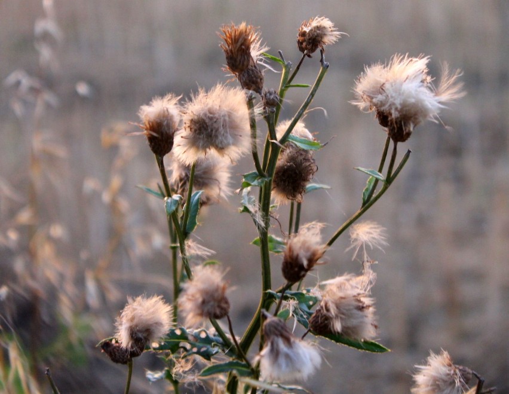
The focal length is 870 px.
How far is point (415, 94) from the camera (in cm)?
28.4
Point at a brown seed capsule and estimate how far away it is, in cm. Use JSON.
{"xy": [293, 173], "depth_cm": 30.7}
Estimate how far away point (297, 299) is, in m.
0.291
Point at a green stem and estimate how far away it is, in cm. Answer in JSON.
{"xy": [174, 217], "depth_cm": 29.4}
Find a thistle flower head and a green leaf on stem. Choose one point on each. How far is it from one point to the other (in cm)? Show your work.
Thistle flower head: at (404, 93), depth ≈ 28.4 cm
Green leaf on stem: at (355, 343), depth ≈ 28.5 cm
Difference across the image ≈ 8.4 cm
Depth difference = 28.5 - 28.4 = 0.1 cm
Distance = sqrt(difference across the image^2 + depth difference^2) = sqrt(8.4^2 + 0.1^2) = 8.4 cm
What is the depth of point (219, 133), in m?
0.289
